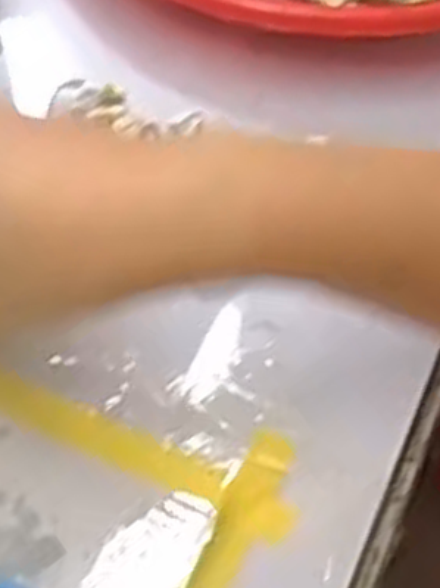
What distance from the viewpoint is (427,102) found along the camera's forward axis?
0.46m

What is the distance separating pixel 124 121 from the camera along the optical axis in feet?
1.46

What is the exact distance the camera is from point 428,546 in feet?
4.24

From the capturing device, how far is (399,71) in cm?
46.0

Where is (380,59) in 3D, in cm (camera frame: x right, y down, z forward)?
(6.7, -9.8, 45.8)

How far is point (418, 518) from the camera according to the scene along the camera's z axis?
1.29 m

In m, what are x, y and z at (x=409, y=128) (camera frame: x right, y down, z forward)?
(0.081, -0.070, 0.468)

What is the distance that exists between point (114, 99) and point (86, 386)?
131 millimetres

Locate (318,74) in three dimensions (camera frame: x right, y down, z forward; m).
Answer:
(0.042, -0.093, 0.464)

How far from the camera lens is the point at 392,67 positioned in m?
0.46

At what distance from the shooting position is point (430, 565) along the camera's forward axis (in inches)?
51.07

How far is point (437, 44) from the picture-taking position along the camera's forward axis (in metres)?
0.46

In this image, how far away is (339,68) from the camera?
46.2 cm
